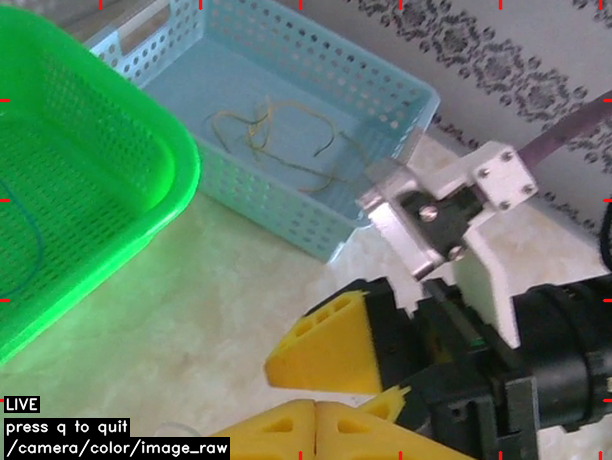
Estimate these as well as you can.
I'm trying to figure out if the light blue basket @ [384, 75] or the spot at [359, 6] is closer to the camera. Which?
The light blue basket @ [384, 75].
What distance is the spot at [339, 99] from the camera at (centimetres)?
Approx. 57.4 cm.
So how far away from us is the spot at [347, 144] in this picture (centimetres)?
Approx. 55.6 cm.
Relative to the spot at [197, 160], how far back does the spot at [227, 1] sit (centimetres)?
Approx. 17.0 cm.
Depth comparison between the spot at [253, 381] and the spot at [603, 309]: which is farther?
The spot at [253, 381].
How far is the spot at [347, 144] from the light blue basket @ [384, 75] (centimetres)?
Approx. 8.2 cm.
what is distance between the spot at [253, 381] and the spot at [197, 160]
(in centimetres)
Approx. 18.1 cm.
